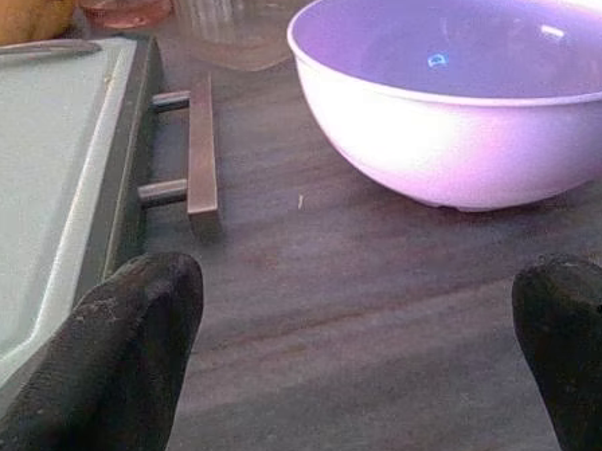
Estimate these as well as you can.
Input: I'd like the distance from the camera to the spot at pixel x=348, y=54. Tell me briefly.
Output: That's 22.3 cm.
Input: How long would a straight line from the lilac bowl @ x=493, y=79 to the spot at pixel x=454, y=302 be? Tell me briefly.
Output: Roughly 12.6 cm.
